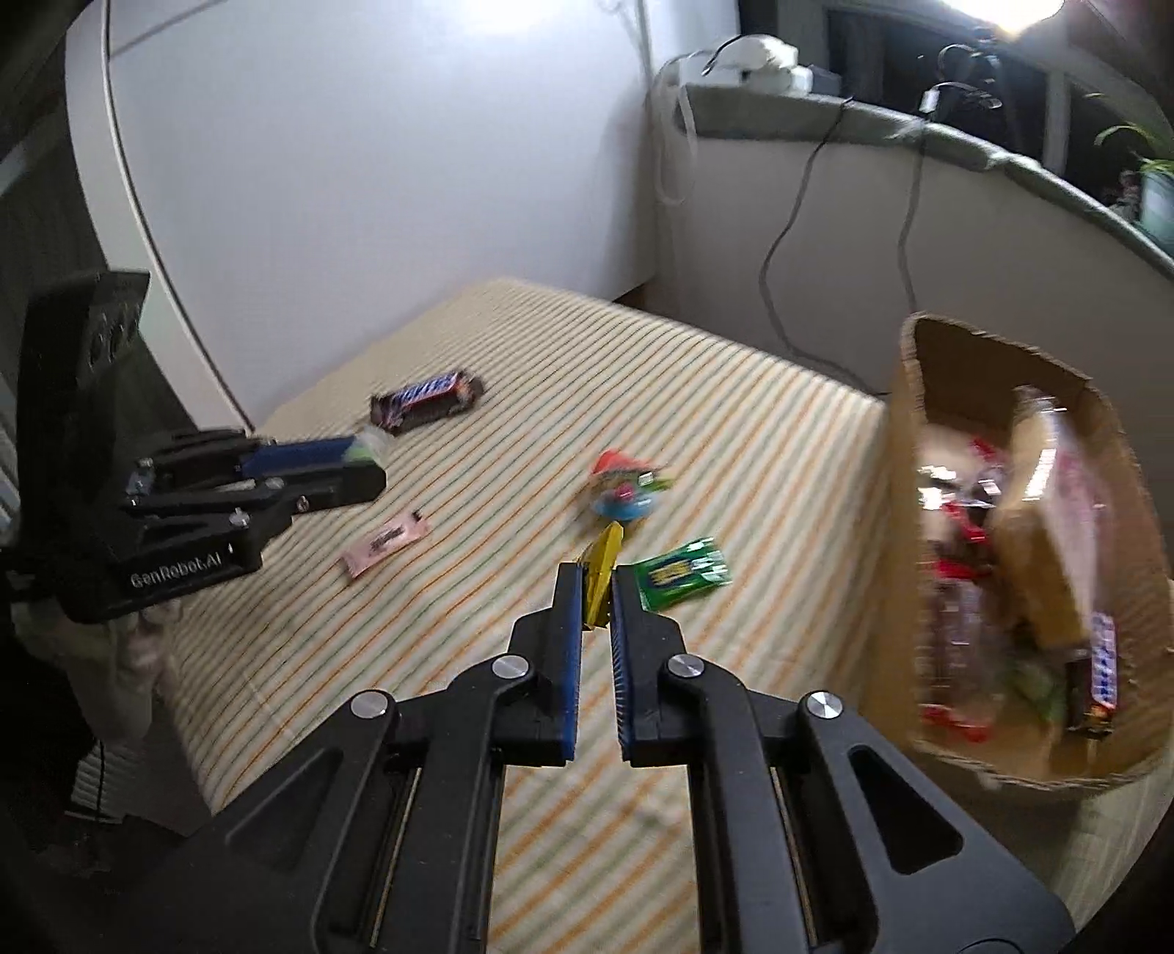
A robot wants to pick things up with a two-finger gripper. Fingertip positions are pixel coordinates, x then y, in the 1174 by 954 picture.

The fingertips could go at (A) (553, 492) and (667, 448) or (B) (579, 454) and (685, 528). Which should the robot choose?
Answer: B

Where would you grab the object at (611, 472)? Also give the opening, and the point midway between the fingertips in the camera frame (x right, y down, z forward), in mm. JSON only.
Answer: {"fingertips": [[571, 499], [688, 489]], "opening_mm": 59, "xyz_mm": [20, 15, 223]}

